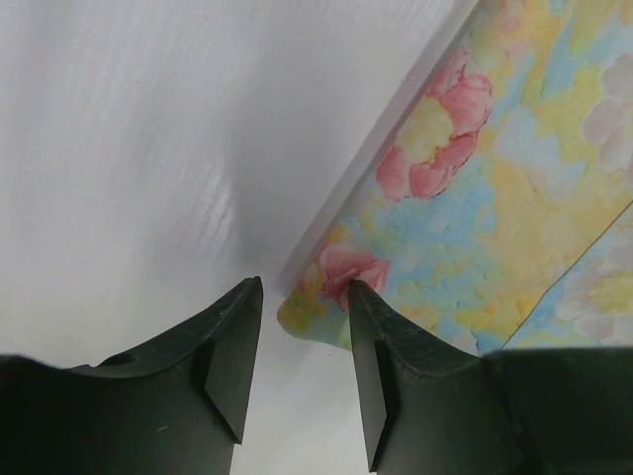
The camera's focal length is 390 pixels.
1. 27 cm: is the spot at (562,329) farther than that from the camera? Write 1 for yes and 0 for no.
0
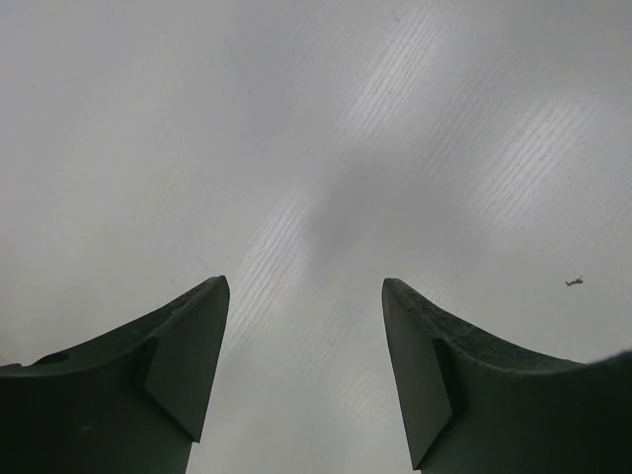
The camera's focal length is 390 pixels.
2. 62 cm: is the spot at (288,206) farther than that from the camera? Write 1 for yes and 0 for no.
0
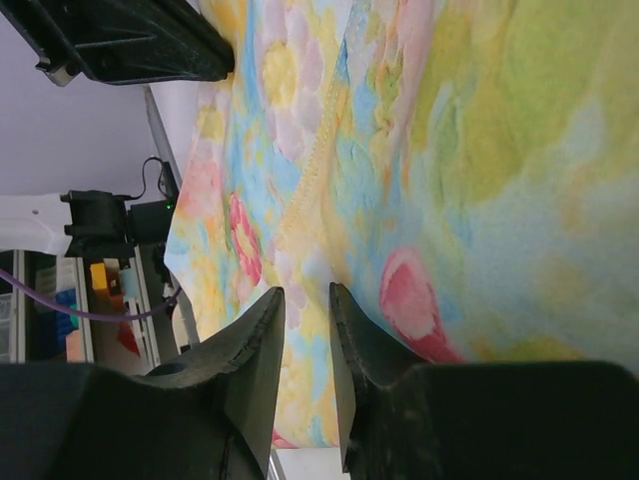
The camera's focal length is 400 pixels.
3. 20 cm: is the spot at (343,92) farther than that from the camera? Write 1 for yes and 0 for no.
0
